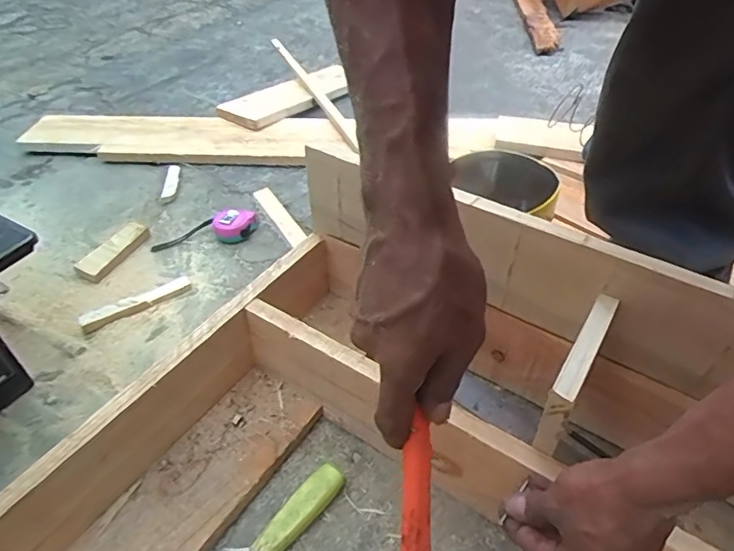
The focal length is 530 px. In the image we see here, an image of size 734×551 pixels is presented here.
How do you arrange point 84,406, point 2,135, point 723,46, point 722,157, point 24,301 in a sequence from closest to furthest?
point 723,46, point 722,157, point 84,406, point 24,301, point 2,135

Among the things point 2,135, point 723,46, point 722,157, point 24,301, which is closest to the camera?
point 723,46

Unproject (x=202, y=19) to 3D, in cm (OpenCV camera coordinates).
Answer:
(-49.7, -77.4, 160.2)

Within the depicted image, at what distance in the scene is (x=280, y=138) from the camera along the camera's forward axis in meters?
0.993

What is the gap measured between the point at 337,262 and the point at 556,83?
83.6 centimetres

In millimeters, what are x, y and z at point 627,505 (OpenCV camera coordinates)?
(157, 138, 319)

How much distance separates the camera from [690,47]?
38.6 centimetres

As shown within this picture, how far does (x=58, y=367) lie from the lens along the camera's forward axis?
635 millimetres

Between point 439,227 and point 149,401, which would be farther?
point 149,401

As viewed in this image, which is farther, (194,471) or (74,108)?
(74,108)

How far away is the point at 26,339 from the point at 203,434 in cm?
28.6

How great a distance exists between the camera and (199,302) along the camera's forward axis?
723 mm

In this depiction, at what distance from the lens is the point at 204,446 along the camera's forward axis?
1.783ft

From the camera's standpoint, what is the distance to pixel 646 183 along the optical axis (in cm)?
45.6

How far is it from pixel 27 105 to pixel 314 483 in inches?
41.28

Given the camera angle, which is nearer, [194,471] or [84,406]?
[194,471]

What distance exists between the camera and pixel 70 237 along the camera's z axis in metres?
0.806

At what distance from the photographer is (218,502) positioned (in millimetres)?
504

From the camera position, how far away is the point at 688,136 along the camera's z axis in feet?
1.408

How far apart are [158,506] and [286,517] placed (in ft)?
0.402

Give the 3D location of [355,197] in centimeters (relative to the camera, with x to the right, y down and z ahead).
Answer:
(-1.2, -8.4, 57.3)

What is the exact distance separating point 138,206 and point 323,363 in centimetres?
51.8

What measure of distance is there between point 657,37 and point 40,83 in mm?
1278
